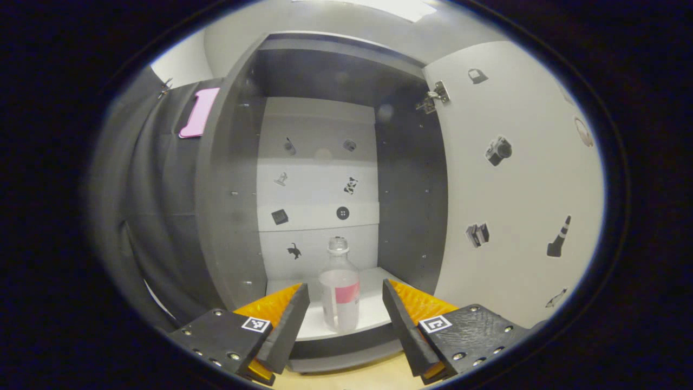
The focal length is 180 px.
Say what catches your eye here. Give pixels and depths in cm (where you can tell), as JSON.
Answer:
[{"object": "cabinet", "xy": [227, 216], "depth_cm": 19.6}, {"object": "clear bottle", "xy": [339, 287]}]

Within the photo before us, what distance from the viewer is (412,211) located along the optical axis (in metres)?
0.413

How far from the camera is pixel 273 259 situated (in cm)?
44.0

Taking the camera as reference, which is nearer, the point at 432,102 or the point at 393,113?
the point at 432,102

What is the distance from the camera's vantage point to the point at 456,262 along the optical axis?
0.262 meters

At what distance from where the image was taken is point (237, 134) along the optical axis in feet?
0.740

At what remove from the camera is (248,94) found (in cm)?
23.2

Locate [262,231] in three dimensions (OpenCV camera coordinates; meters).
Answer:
(-0.232, 0.108, 0.434)

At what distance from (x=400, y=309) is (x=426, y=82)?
1.601 feet

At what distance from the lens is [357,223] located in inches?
21.20

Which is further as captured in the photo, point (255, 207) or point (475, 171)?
point (255, 207)

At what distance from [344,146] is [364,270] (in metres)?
0.474

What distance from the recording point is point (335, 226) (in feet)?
1.685

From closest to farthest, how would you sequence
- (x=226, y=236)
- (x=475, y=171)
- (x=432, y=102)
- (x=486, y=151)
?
(x=226, y=236)
(x=486, y=151)
(x=475, y=171)
(x=432, y=102)

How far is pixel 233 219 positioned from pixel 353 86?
0.485 metres

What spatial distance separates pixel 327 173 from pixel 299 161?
9.3 cm

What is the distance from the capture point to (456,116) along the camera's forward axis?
251 millimetres

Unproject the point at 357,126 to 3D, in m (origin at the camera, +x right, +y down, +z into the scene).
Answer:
(0.042, -0.279, 0.558)
